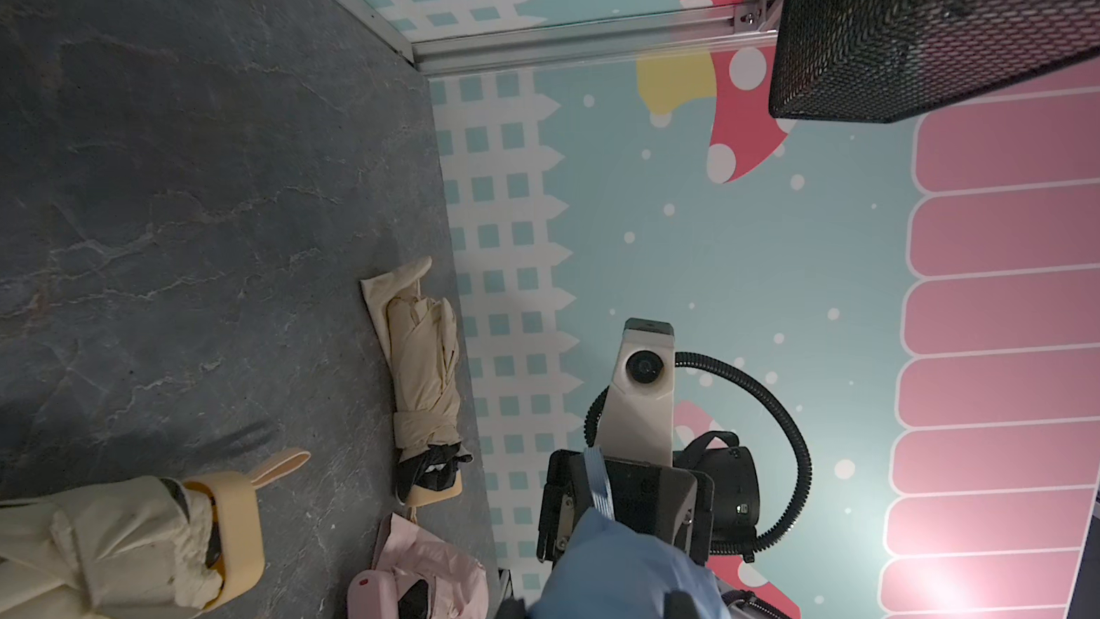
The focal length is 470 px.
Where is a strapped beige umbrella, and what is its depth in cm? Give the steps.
Position in the image: (414, 318)
Edge pixels: (402, 266), (442, 497)
Span in the image = sqrt((442 - 402)^2 + (497 - 266)^2) = 234 px
Physical span: about 20.1 cm
Depth = focal length * physical span / span in the image = 470 * 20.1 / 234 = 40.4 cm
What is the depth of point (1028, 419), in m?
0.682
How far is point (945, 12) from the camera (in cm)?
17.7
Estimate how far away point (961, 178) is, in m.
0.613
